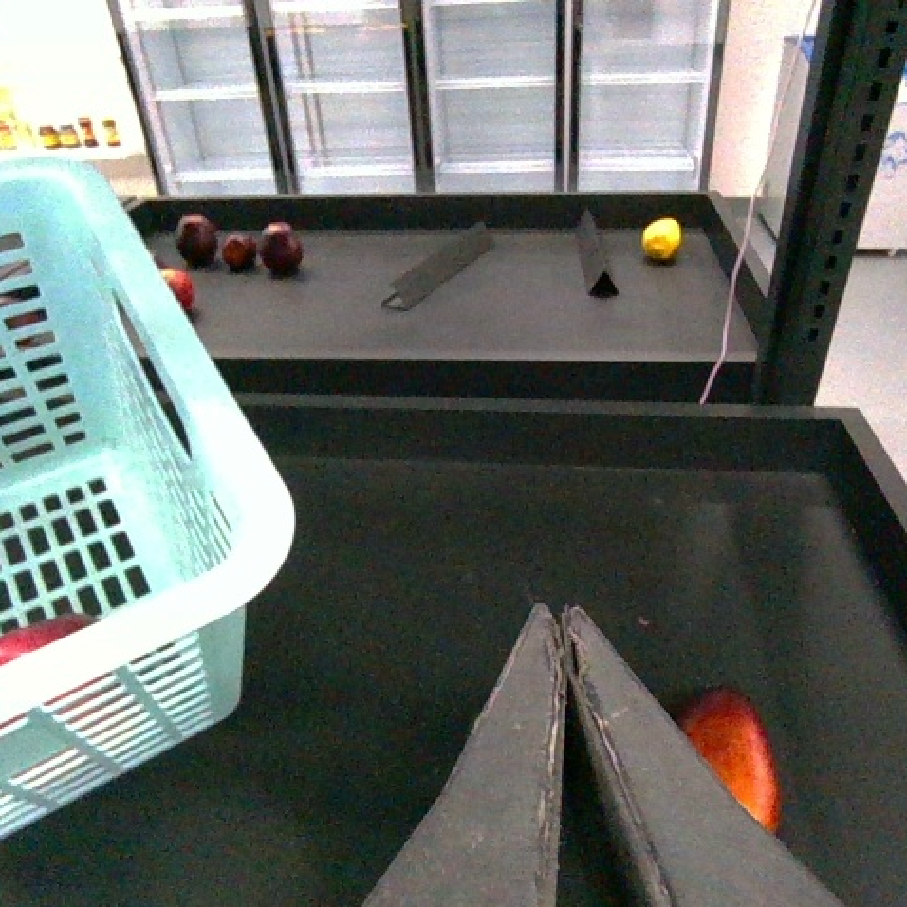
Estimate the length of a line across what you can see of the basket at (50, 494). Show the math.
Actual span ≈ 30.0 cm
Opposite edges: (91, 169), (91, 790)
Span in the image = 790 - 169 = 621 px
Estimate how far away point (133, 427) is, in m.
0.441
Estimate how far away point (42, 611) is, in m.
0.425
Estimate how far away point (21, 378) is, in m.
0.430
